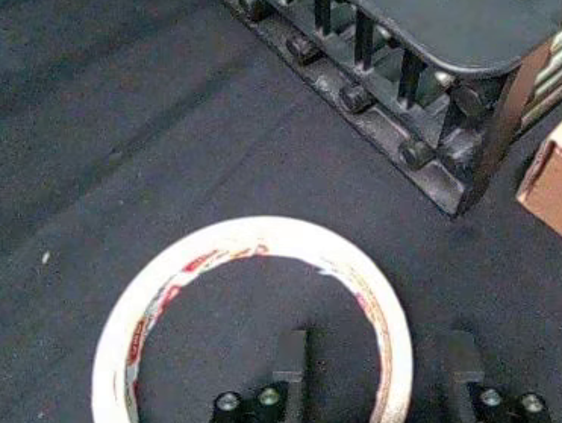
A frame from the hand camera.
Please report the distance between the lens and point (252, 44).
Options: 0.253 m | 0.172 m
0.253 m

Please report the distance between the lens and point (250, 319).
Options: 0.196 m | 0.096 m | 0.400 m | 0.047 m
0.196 m

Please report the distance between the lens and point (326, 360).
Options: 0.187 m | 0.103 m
0.187 m

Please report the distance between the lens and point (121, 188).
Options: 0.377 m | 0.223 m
0.223 m

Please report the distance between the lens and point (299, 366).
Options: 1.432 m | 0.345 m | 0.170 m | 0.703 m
0.170 m

